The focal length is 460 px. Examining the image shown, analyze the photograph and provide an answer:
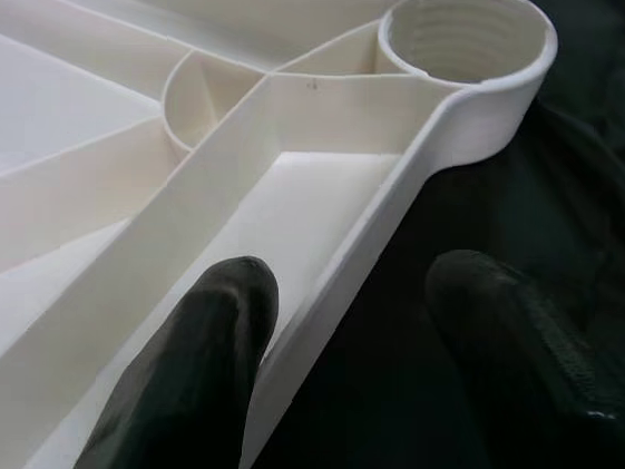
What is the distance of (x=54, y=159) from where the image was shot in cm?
14.9

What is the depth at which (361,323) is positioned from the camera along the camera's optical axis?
0.130 m

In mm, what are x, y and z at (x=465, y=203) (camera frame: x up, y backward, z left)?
(10, -153, -52)

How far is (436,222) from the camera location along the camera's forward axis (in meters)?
0.151

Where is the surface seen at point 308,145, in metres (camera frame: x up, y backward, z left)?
(0.033, -0.171, 0.002)

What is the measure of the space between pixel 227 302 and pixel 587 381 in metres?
0.051

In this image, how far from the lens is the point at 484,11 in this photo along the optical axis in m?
0.165

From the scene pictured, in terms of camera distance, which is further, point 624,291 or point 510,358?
point 624,291

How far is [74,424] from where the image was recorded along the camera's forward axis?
0.397ft

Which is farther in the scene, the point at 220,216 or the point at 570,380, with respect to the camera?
the point at 220,216

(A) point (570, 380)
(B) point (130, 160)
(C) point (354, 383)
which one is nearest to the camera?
(A) point (570, 380)

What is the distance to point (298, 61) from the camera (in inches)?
6.73

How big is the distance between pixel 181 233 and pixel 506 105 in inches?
4.39

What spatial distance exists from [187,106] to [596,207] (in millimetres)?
149

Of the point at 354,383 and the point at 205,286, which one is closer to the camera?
the point at 205,286

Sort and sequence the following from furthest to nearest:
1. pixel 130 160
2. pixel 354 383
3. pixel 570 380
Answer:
pixel 130 160 → pixel 354 383 → pixel 570 380

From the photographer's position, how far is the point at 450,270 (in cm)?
9.1

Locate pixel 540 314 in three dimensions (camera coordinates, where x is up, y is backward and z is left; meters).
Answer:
(-0.012, -0.066, -0.034)

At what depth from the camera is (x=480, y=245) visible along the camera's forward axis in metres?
0.144

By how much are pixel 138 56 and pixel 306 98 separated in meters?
0.087

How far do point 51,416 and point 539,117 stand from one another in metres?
0.186

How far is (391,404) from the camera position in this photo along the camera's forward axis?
0.367ft

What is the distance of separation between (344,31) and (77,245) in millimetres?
138
